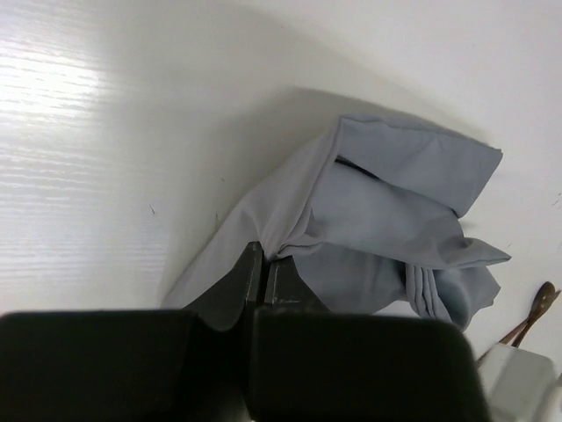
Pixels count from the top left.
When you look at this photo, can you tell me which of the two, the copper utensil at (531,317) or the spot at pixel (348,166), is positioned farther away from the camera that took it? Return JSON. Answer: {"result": "copper utensil at (531,317)"}
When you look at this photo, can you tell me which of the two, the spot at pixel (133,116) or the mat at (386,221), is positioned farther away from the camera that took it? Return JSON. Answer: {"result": "mat at (386,221)"}
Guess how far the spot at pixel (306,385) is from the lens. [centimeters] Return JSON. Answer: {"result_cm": 3.0}
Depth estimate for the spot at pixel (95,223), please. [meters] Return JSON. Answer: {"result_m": 0.225}
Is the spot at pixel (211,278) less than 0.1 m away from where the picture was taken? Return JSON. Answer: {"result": false}
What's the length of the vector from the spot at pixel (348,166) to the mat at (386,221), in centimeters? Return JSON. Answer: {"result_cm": 5.7}
